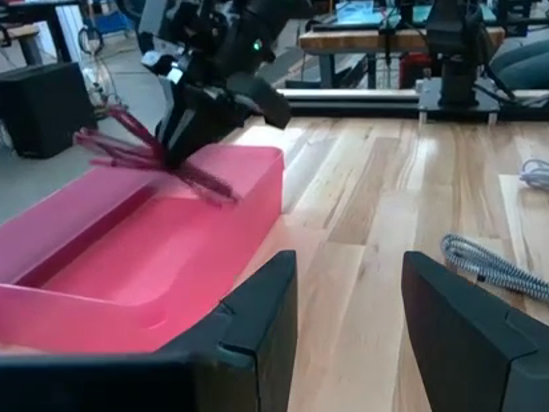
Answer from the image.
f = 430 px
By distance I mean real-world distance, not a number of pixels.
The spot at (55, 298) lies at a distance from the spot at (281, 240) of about 0.199 metres.
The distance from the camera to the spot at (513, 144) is 0.549 metres.
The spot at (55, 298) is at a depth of 0.283 metres.
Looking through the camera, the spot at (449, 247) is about 0.351 metres away.
